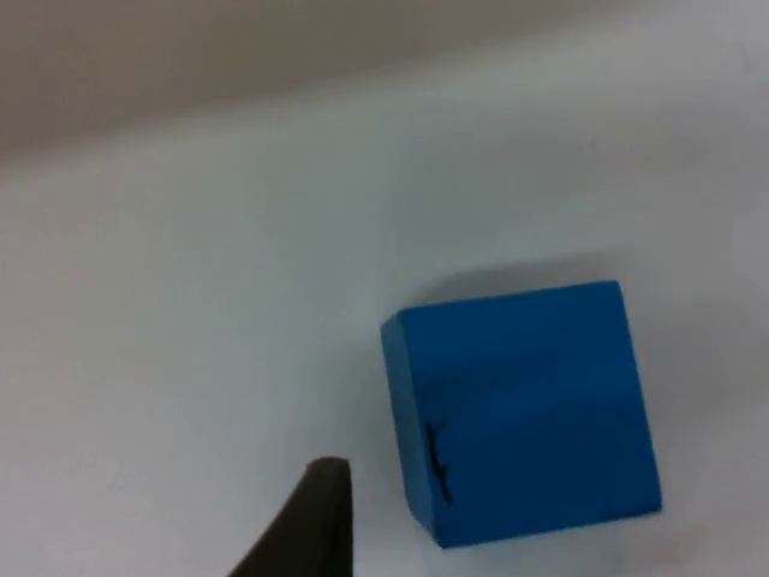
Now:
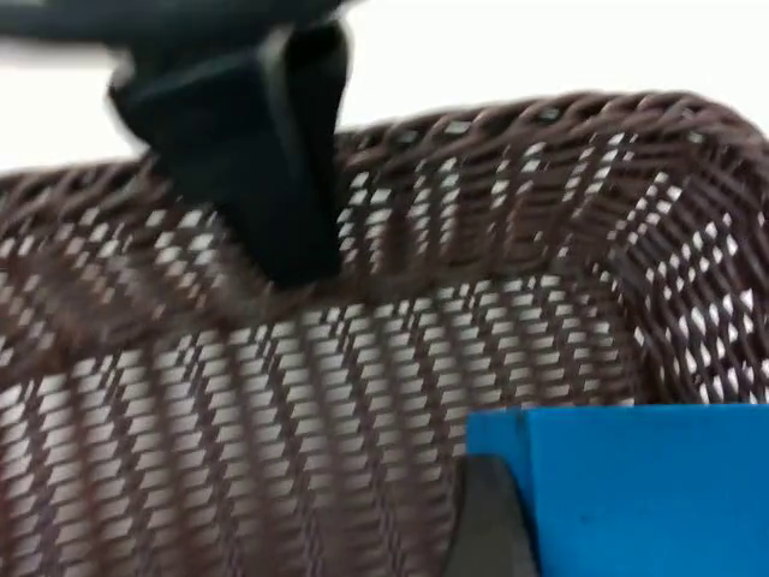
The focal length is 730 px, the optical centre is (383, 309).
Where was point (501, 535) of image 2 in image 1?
on the gripper
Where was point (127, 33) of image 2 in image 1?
moved
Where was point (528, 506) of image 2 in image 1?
on the gripper
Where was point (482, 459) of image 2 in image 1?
on the gripper
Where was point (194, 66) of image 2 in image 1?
moved
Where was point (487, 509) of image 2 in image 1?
on the gripper
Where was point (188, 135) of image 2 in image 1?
moved
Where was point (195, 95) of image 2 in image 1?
moved
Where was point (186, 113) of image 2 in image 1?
moved
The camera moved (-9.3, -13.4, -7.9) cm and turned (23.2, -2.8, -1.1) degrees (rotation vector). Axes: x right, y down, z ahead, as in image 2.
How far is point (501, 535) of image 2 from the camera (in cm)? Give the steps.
Same point in image 1: it moves with the camera, so can't triangulate
Depth by eye ≈ 8.9 cm
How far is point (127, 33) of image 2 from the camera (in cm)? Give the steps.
Same point in image 1: it moved, so can't triangulate
Depth by eye ≈ 14.3 cm
